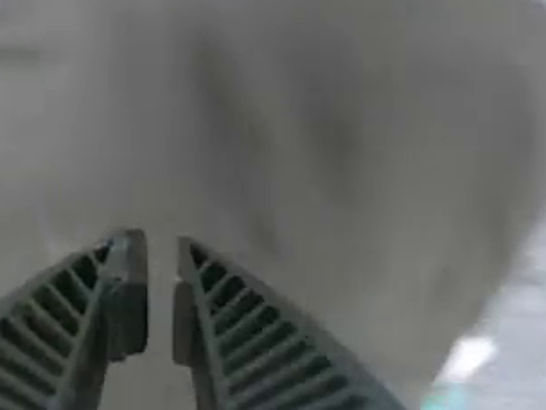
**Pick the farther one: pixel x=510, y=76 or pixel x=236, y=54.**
Looks like pixel x=510, y=76.

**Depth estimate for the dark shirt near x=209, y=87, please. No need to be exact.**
Around 0.24 m.

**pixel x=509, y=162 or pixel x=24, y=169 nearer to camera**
Pixel x=24, y=169 is nearer.

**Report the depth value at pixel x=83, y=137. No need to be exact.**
Around 0.23 m.

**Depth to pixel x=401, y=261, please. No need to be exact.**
Pixel x=401, y=261 sits about 0.28 m away.

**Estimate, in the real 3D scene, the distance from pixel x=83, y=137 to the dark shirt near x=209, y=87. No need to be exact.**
roughly 0.04 m

